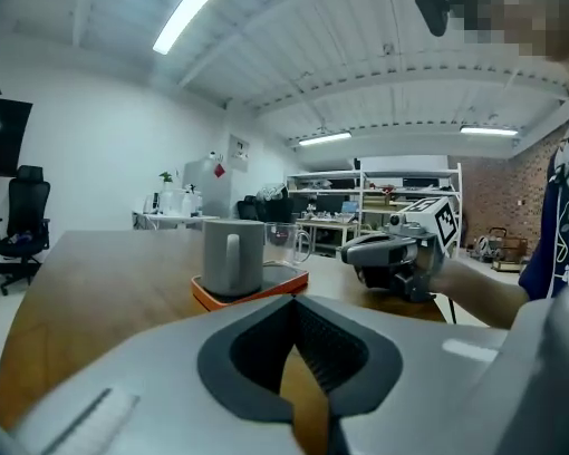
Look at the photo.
[request] How far is the spot at pixel <162, 239> from me, looking through this camera (feet)?
[reply] 2 ft.
[request] If you measured straight from the spot at pixel <204, 175> to the spot at pixel <405, 77> with a ruler, what would you get (feet)?
[reply] 10 ft.
[request] Let me know the depth of the spot at pixel <405, 77>. Report lengths in feet.
[reply] 5 ft.
